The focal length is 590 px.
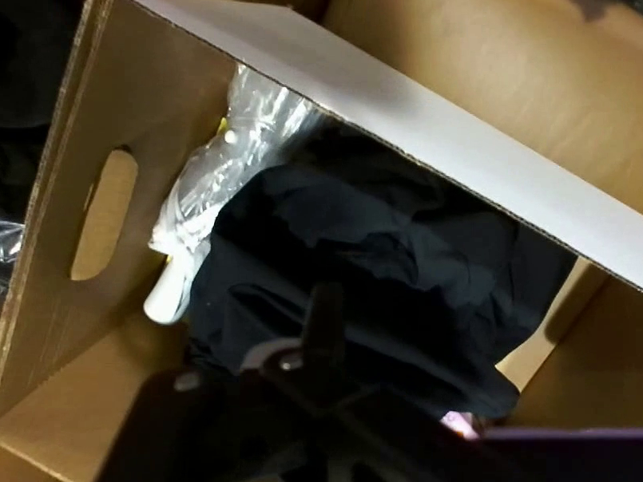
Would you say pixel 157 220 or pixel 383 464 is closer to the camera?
pixel 383 464

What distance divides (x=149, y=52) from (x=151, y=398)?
1.025ft

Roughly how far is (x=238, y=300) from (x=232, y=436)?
320mm

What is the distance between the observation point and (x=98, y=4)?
0.317m

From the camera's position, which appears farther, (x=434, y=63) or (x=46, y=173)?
(x=434, y=63)

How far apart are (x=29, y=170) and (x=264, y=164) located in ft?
0.604

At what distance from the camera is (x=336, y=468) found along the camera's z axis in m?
0.095

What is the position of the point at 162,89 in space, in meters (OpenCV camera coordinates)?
(-0.106, -0.103, 0.418)

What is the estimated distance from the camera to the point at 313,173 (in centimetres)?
45.9

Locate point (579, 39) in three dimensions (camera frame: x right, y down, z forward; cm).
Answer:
(23.5, -18.4, 51.2)

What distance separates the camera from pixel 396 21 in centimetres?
54.6

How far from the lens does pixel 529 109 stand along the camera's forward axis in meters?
0.536

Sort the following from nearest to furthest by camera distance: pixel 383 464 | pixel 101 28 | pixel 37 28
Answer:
pixel 383 464, pixel 101 28, pixel 37 28

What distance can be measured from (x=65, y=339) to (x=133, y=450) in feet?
1.372

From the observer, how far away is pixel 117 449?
3.81 inches

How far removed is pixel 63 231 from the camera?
39.8 centimetres

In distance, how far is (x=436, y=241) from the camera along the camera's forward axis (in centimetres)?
43.1

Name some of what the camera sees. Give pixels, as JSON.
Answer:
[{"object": "box", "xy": [441, 132]}, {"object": "clear plastic bag", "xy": [225, 169]}]
